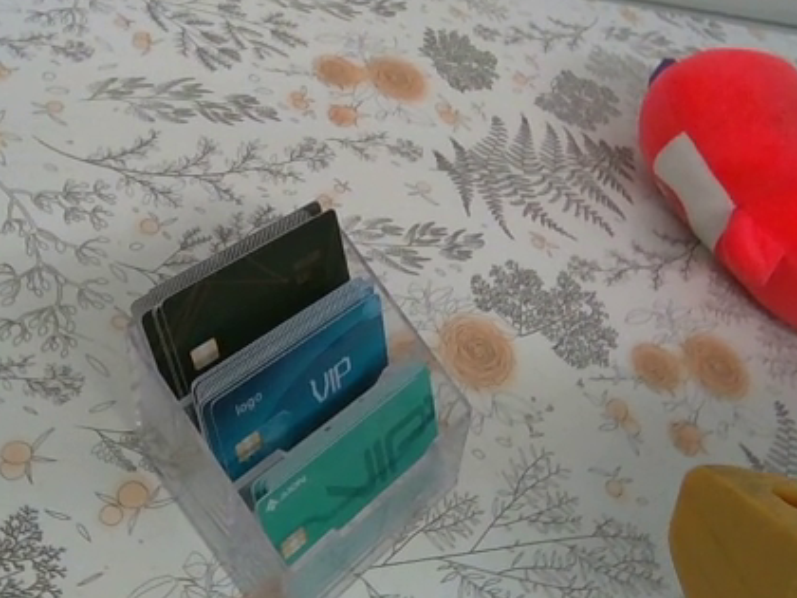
Is the TCP nearer the teal credit card @ (374,439) or the red toy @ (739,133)? Answer: teal credit card
Tell me the distance from the viewpoint to the card holder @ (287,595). Answer in centimeters. Answer: 25.9
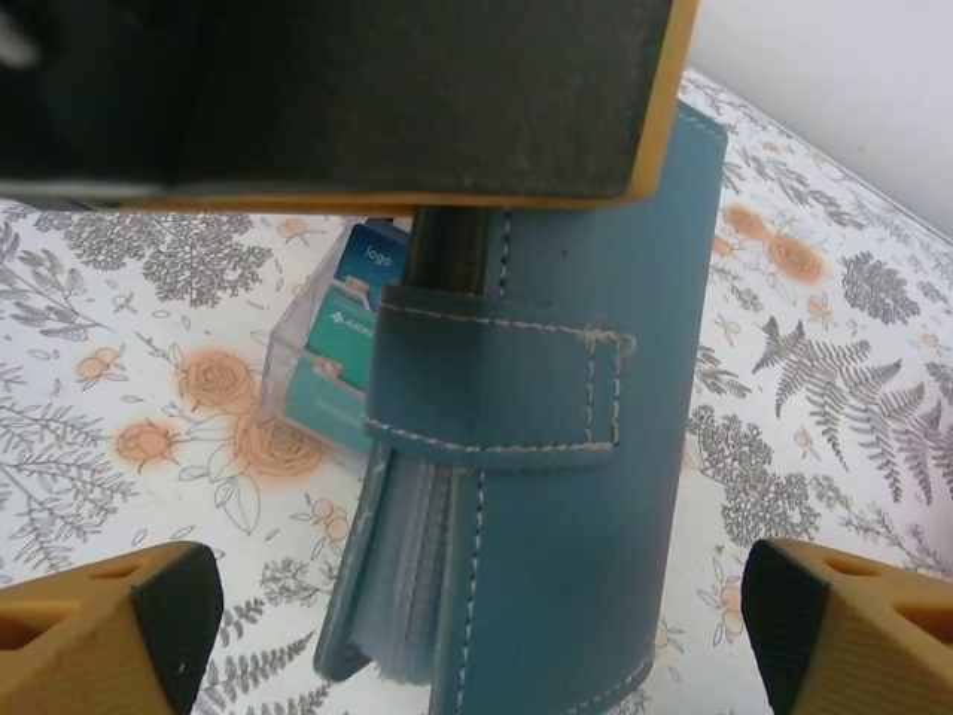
Tell me the distance from the viewpoint to the card holder @ (501,577). Answer in centimeters. Answer: 8.3
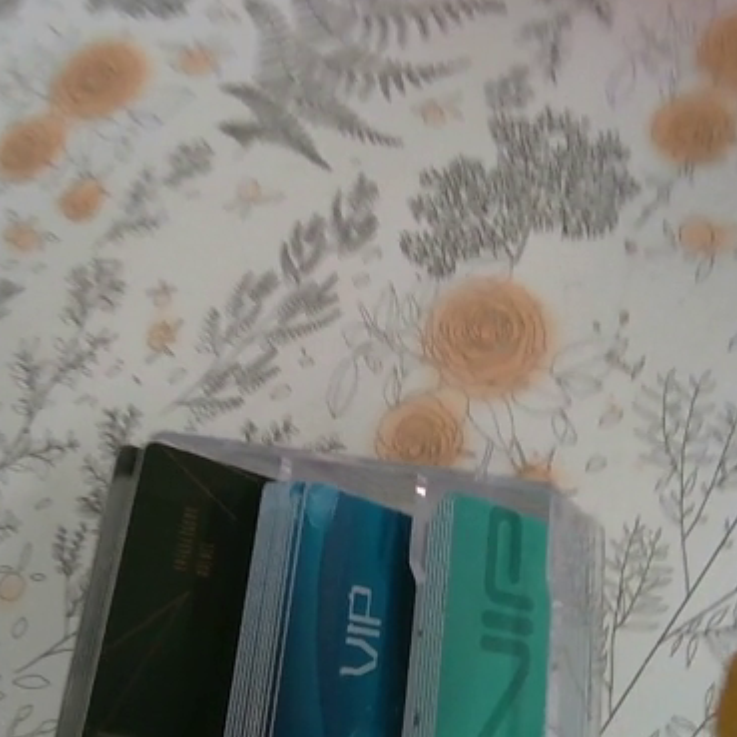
Tell me the distance from the viewpoint to the blue credit card @ (348,630). Answer in centimeters. Answer: 18.6
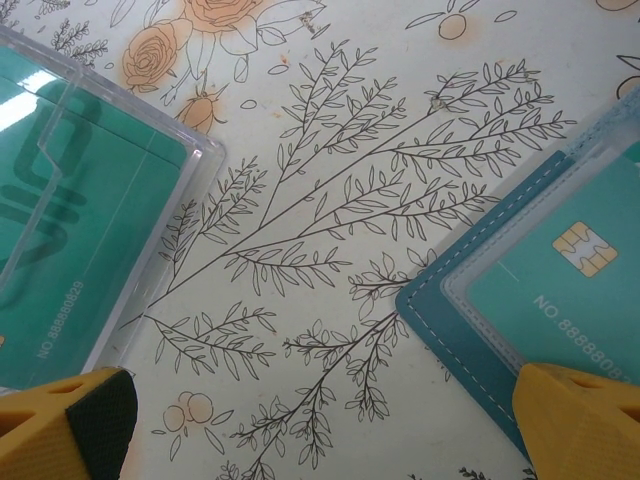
Tell me the distance from the viewpoint to the card holder @ (536,285). Answer in centimeters. Answer: 9.5
